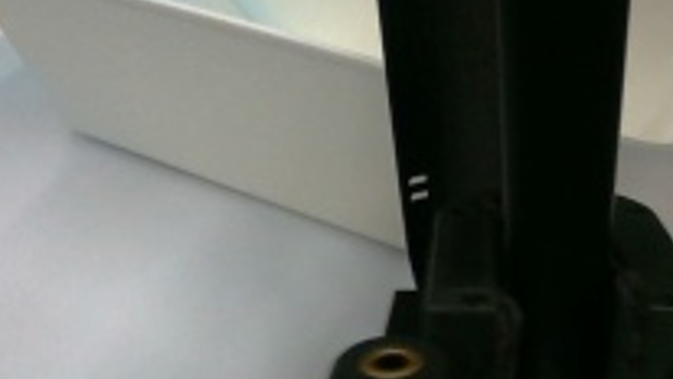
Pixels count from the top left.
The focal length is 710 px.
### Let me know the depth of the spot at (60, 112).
Its depth is about 329mm.

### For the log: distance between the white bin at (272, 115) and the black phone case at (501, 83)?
Best guess: 183mm.

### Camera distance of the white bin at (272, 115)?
The white bin at (272, 115) sits about 247mm away.

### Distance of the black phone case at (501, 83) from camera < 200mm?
Yes.

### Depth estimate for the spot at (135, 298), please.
277mm from the camera.

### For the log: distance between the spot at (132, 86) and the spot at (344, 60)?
~104mm

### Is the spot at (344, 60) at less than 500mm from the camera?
Yes.

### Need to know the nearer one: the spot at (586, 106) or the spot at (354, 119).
It looks like the spot at (586, 106) is nearer.

